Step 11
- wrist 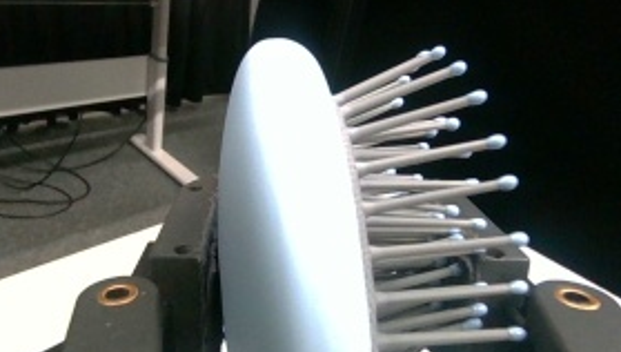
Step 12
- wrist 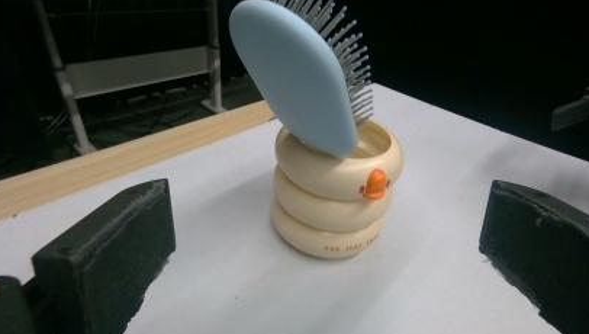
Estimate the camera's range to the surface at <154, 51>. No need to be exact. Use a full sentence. The estimated depth of the surface at <154, 51> from the camera is 1.6 m.
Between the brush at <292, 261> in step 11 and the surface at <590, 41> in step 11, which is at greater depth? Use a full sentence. Checking the brush at <292, 261> in step 11 against the surface at <590, 41> in step 11, the farther from the camera turns out to be the surface at <590, 41> in step 11.
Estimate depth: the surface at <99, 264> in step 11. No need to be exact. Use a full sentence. In camera coordinates, the surface at <99, 264> in step 11 has a depth of 0.4 m.
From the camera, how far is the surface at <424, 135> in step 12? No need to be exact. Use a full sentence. From the lens, the surface at <424, 135> in step 12 is about 0.5 m away.
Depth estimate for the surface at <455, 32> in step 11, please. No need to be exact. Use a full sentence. Along the camera's viewing axis, the surface at <455, 32> in step 11 is 1.3 m out.
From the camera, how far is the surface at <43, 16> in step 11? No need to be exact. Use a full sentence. Measured from the camera, the surface at <43, 16> in step 11 is 1.4 m away.
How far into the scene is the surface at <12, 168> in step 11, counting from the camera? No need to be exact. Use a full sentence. The distance between the lens and the surface at <12, 168> in step 11 is 1.6 m.
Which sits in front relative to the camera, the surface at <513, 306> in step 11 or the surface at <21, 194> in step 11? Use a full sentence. Between the surface at <513, 306> in step 11 and the surface at <21, 194> in step 11, the one that comes first in depth is the surface at <513, 306> in step 11.
